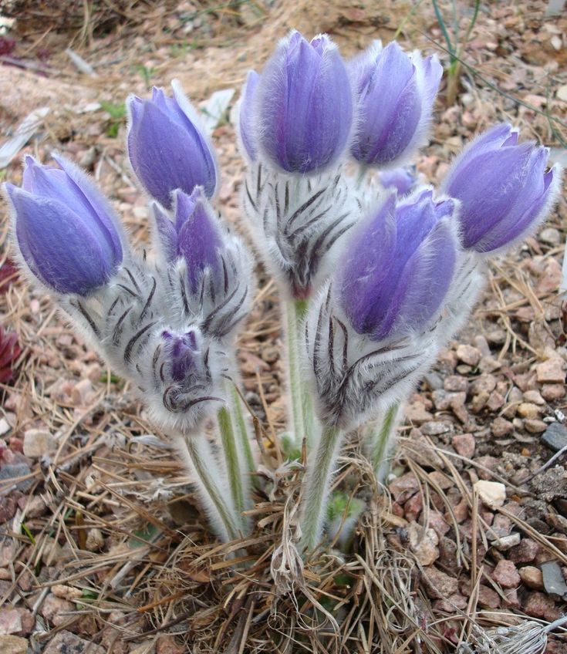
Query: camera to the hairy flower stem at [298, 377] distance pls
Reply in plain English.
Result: Along the camera's viewing axis, the hairy flower stem at [298, 377] is 34.4 cm out.
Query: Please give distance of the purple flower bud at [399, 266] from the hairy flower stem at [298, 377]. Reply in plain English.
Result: A straight line from the purple flower bud at [399, 266] to the hairy flower stem at [298, 377] would be 10.3 cm long.
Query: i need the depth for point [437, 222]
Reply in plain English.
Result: Judging by eye, point [437, 222] is 25.1 cm from the camera.
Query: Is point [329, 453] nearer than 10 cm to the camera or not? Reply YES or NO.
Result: NO
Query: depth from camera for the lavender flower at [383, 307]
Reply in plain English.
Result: The z-distance from the camera to the lavender flower at [383, 307] is 25.3 cm.
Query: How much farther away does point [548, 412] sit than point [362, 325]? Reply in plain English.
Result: The additional distance from the camera to point [548, 412], beyond point [362, 325], is 13.4 cm.
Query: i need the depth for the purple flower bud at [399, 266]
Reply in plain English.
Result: Seen from the camera, the purple flower bud at [399, 266] lies at a depth of 25.0 cm.
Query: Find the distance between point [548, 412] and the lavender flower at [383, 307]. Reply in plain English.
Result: The real-world distance between point [548, 412] and the lavender flower at [383, 307] is approximately 16.5 cm.
